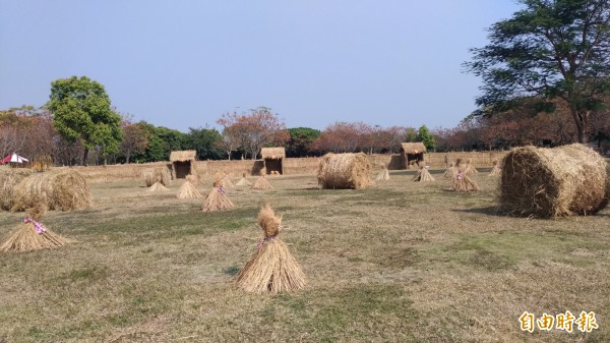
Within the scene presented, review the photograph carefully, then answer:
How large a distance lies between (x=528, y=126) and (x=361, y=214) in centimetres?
4762

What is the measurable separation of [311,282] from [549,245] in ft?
14.9

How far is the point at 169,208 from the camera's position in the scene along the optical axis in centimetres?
1603

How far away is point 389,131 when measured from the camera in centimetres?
7862

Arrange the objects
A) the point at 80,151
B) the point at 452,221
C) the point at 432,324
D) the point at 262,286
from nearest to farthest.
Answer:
1. the point at 432,324
2. the point at 262,286
3. the point at 452,221
4. the point at 80,151

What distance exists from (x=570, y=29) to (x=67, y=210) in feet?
103

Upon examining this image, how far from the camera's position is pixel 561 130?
51.8 meters

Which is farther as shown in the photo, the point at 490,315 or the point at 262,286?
the point at 262,286

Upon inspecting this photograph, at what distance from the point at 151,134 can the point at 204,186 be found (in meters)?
41.2

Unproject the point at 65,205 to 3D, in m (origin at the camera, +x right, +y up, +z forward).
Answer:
(-8.52, -1.19, 16.78)

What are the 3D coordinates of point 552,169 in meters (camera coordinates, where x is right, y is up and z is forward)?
(5.80, 0.05, 11.05)

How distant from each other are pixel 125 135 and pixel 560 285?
2375 inches

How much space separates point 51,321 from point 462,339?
4.31 metres

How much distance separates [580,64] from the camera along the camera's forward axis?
3133 centimetres

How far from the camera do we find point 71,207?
55.3ft

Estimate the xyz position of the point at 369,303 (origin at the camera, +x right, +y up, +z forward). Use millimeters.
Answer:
(730, -1495, 5332)

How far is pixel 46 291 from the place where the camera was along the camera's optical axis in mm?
6340

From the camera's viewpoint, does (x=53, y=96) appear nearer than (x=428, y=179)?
No

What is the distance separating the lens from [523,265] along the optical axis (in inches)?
269

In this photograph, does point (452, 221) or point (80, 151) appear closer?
point (452, 221)

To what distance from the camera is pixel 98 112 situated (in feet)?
147

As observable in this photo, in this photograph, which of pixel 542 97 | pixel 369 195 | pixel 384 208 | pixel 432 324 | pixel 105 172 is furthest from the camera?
pixel 105 172

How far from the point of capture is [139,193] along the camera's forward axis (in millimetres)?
23250
